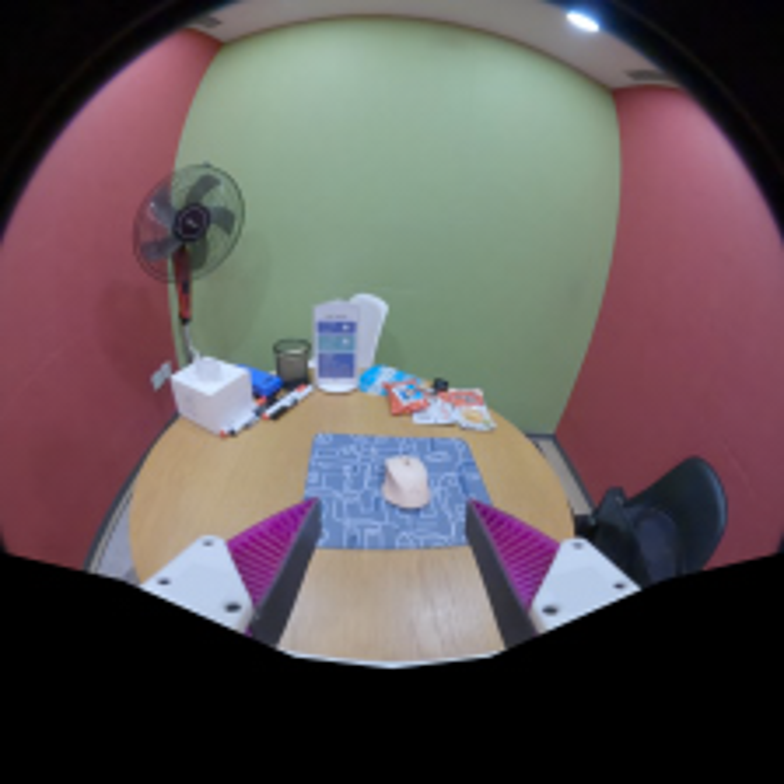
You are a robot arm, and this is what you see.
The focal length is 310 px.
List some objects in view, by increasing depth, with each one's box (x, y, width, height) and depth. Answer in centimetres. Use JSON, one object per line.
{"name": "beige computer mouse", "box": [382, 455, 48, 53], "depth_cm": 44.4}
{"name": "white tissue box", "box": [172, 357, 84, 77], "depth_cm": 48.1}
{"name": "blue patterned mouse pad", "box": [304, 434, 186, 116], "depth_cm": 50.0}
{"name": "blue box", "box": [238, 364, 46, 35], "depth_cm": 64.0}
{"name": "white sign stand", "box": [315, 301, 45, 91], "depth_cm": 65.5}
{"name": "red snack packet", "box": [385, 382, 45, 34], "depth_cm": 68.4}
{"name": "black electric fan", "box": [133, 164, 112, 196], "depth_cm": 71.9}
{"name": "red snack packet", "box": [438, 388, 48, 18], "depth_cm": 75.1}
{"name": "blue snack packet", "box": [360, 364, 64, 32], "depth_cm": 78.7}

